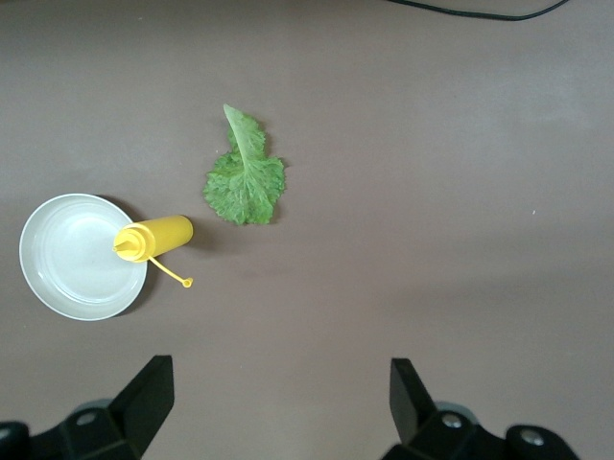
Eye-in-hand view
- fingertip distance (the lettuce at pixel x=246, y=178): 41cm
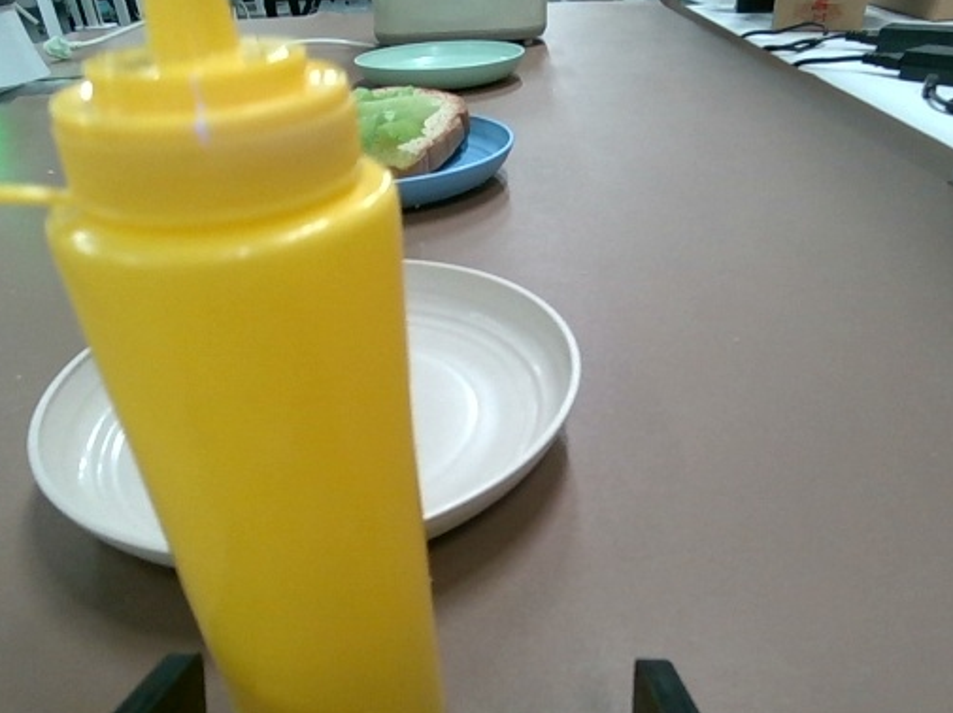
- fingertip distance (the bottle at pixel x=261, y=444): 8cm
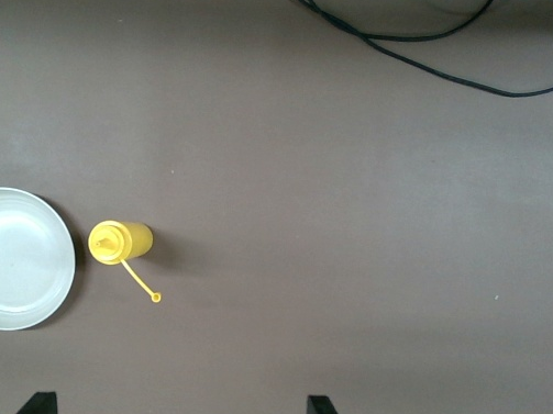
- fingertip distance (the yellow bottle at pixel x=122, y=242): 30cm
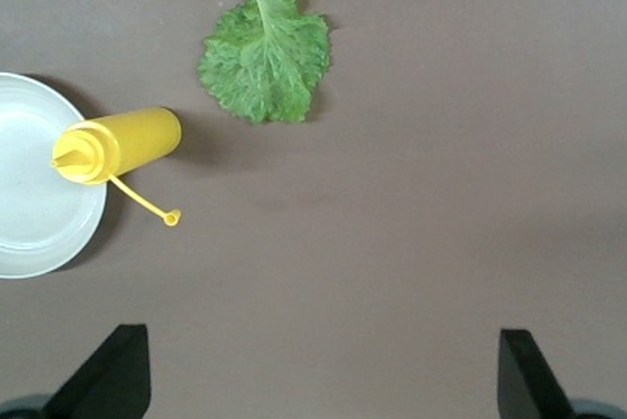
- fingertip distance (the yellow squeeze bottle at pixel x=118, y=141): 33cm
